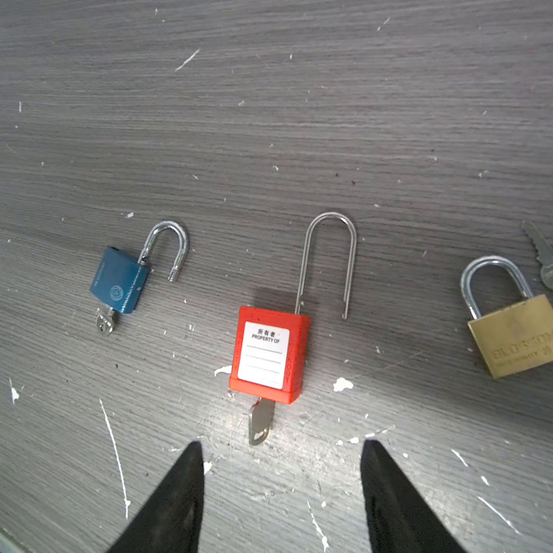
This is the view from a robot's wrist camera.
After a 90-degree clockwise rotation of the image, is the red padlock @ (272,332) positioned above or below the brass padlock @ (521,338)?
=> above
To make the brass padlock @ (521,338) as far from the camera as the blue padlock @ (121,275), which way would the brass padlock @ (521,338) need to move, toward the camera or away from the camera?
=> away from the camera
Suppose a toss meant for the brass padlock @ (521,338) hit the blue padlock @ (121,275) instead. Did it go wide to the right or left of the target, as seen by the camera?
=> left
Stretching a string straight from the camera to each, which of the brass padlock @ (521,338) or the blue padlock @ (121,275) needs less string?
=> the brass padlock
After a horizontal flip of the picture, would the red padlock @ (272,332) sit further to the left or right than the blue padlock @ (121,275)?
=> left
